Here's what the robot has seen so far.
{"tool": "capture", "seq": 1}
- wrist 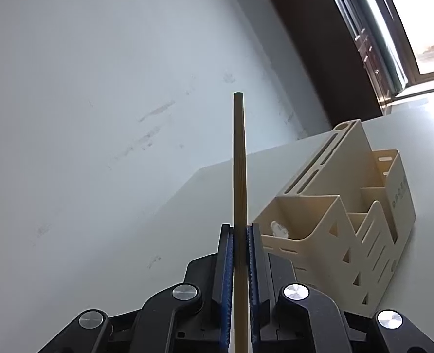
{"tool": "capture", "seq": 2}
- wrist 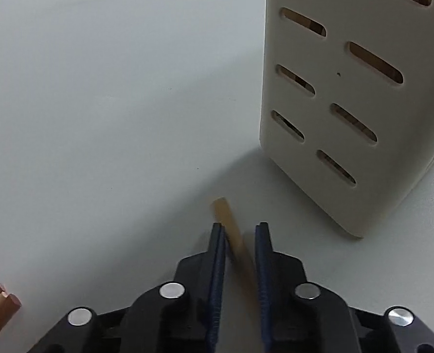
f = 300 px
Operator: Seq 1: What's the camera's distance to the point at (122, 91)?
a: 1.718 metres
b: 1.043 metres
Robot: b
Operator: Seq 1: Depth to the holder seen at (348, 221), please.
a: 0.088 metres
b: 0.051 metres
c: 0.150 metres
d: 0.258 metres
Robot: d
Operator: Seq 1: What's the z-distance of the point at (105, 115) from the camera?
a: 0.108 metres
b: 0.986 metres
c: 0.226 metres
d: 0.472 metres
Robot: b
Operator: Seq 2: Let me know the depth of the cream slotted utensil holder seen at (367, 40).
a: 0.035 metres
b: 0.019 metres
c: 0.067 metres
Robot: c
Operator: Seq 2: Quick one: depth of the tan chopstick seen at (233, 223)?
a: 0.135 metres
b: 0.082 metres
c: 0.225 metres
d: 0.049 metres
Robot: a
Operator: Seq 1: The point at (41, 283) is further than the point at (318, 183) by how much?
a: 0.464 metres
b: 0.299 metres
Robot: a
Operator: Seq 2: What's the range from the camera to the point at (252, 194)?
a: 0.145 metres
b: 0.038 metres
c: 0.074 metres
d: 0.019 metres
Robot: a
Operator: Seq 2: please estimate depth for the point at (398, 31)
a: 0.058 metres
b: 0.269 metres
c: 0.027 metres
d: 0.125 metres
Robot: a
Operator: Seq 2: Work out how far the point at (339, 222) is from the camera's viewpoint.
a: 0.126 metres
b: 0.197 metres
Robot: a
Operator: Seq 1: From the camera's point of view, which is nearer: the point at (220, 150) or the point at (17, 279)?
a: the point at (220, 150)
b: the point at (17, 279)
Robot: b
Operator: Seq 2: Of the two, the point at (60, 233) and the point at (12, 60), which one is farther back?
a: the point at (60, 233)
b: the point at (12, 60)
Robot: b
